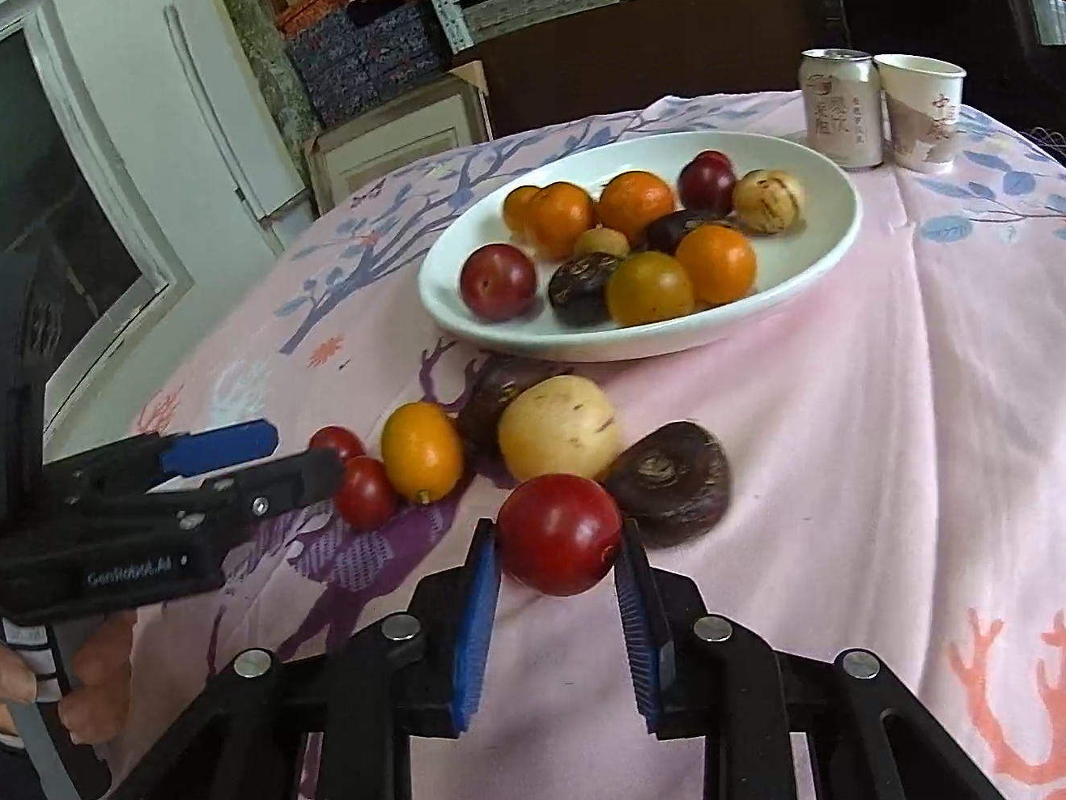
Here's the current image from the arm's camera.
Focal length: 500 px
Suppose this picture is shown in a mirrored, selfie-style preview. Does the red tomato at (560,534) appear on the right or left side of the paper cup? right
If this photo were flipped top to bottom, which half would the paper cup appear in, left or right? right
